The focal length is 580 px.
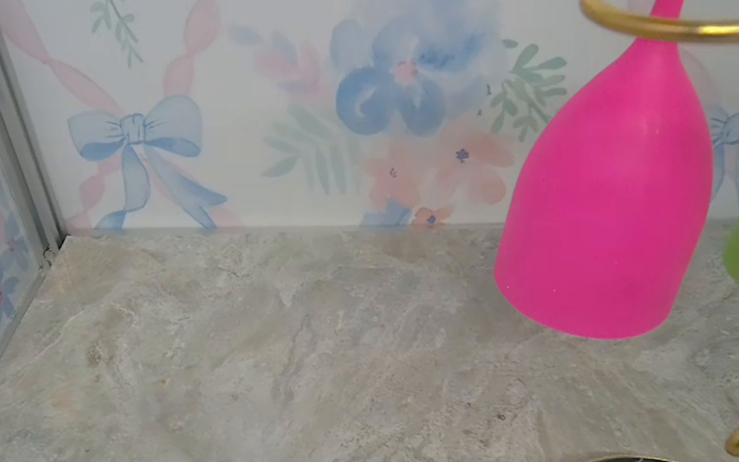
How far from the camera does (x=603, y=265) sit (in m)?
0.284

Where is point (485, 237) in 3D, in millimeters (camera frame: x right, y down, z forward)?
(106, 11, 611)

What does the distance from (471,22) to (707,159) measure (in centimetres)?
31.7

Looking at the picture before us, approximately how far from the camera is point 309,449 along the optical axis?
399 mm

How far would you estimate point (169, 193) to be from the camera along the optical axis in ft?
2.015

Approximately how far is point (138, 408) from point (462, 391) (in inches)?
9.80

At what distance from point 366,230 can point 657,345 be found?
26.4cm

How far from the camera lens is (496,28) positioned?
564 mm

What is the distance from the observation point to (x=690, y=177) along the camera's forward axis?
0.274 m

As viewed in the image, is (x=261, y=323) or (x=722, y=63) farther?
(x=722, y=63)

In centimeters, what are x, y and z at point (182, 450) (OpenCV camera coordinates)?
(-13.6, 14.9, 38.7)

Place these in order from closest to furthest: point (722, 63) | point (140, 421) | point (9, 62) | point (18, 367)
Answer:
point (140, 421) < point (18, 367) < point (9, 62) < point (722, 63)

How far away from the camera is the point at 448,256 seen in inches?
23.02

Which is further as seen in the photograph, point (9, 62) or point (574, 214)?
point (9, 62)

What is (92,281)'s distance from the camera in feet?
1.734

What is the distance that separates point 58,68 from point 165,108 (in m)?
0.109

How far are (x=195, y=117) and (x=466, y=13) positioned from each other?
262 millimetres

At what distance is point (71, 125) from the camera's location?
568 millimetres

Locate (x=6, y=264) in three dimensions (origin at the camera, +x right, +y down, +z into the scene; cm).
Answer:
(-38.5, 3.1, 55.0)

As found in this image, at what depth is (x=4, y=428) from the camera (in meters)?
0.388

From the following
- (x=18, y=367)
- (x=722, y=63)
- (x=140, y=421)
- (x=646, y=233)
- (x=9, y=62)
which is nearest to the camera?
(x=646, y=233)

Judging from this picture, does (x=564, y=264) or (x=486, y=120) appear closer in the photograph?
(x=564, y=264)

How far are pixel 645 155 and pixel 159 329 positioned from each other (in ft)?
1.246
